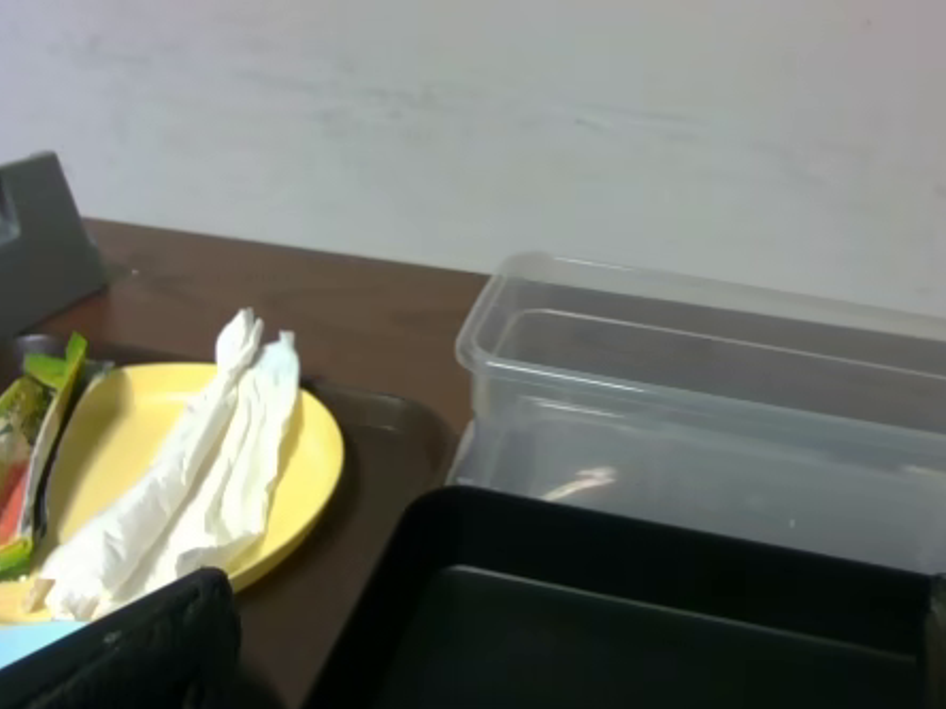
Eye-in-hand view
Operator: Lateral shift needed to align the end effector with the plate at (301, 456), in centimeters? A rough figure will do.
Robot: left: 14 cm
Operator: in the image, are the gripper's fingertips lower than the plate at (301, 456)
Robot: yes
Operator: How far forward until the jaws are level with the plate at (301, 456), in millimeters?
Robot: about 231 mm
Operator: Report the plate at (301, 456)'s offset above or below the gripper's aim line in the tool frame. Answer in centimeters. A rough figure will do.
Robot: down: 11 cm
